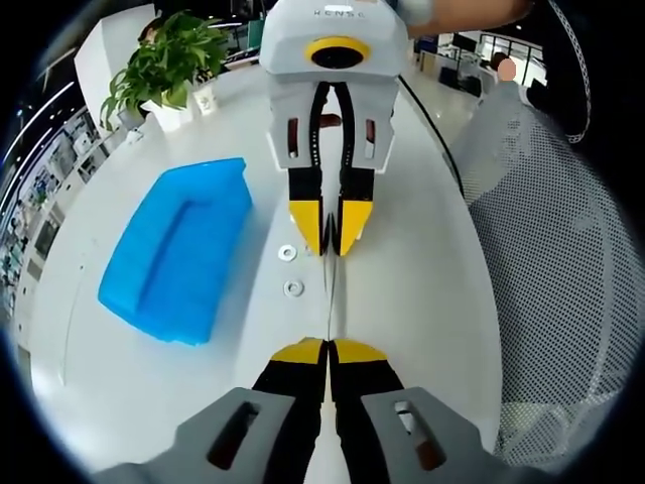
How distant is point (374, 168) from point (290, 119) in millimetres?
63

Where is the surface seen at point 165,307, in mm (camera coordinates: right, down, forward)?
(-149, 59, 150)

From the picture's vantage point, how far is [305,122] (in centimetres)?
11.9

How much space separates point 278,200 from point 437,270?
17.0cm

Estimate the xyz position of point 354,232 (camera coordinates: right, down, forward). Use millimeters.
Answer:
(20, -8, 148)

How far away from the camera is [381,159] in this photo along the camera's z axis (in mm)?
127

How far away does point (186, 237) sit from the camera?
0.19 meters

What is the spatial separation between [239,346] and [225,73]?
5.801 feet

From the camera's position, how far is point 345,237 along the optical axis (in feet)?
0.49

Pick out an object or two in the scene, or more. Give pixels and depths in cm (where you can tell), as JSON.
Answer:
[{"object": "tweezers", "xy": [332, 294], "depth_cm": 15.8}, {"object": "mesh chair", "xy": [544, 252]}]

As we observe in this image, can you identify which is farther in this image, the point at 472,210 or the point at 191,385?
the point at 472,210

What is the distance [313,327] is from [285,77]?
16.8 cm

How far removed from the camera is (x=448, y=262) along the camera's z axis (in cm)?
16.6

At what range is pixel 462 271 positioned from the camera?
160 mm

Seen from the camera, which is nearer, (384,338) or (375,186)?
(384,338)

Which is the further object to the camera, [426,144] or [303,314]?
[426,144]

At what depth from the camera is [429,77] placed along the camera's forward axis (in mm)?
3338

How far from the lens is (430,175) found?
0.757 ft
